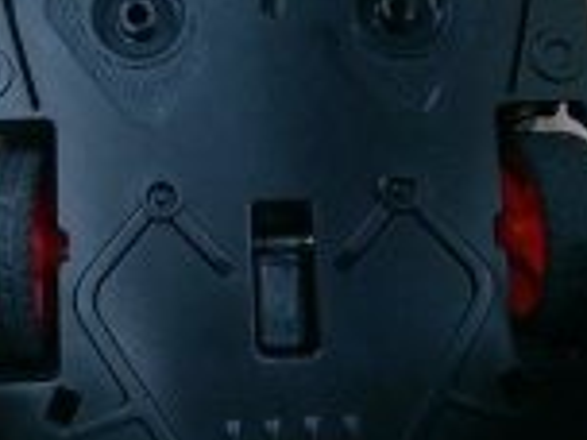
What's the camera depth reading for the spot at pixel <229, 175> (cm)? No need to be exact. Return JSON.
=> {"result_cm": 8}
camera to the spot at pixel <206, 59> distance pls
Measure in cm. No need to be exact. Return JSON.
=> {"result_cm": 8}
what depth is the spot at pixel <419, 399> at
Measure in cm. No need to be exact. Return JSON.
=> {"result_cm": 8}
Along the viewing direction, how far away is the spot at pixel <5, 36> (cm)? No need to be exact. Return JSON.
=> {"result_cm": 8}
Camera distance of the spot at pixel <167, 237> (cm)? No need to be exact. Return JSON.
=> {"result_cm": 8}
More than 4 cm between the camera and the spot at pixel <465, 59>? Return JSON.
=> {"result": true}
What's the as-the-crow-flies distance from the spot at pixel <5, 36> to the spot at pixel <106, 221> (cm)? No need to be exact. Return JSON.
=> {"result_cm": 2}
